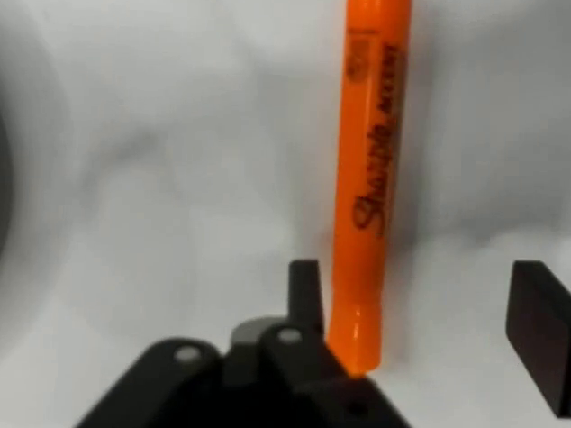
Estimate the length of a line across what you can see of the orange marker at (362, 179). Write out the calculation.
Actual size ~ 1.7 cm
Edge pixels: (336, 178), (394, 182)
Size in the image = sqrt((394 - 336)**2 + (182 - 178)**2) = 58 px
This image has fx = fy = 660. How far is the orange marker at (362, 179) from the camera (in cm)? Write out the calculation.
Depth = focal length * actual size / size in the image = 660 * 1.7 / 58 = 19.3 cm
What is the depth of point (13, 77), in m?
0.226
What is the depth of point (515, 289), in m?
0.164
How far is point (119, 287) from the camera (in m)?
0.240
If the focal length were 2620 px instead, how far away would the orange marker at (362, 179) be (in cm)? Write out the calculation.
Depth = focal length * actual size / size in the image = 2620 * 1.7 / 58 = 76.8 cm
